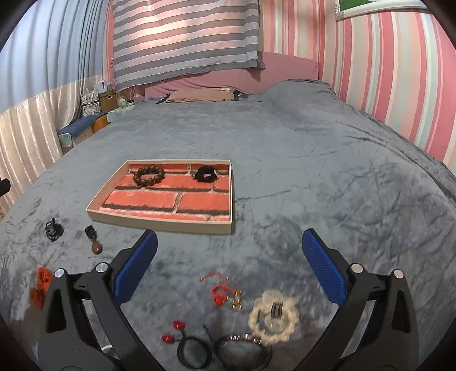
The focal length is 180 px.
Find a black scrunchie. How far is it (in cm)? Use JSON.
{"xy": [206, 174], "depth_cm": 48.1}
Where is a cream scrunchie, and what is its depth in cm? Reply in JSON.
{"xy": [262, 304], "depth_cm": 20.3}
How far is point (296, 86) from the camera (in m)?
1.390
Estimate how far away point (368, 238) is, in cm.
26.0
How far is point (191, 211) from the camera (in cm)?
37.4
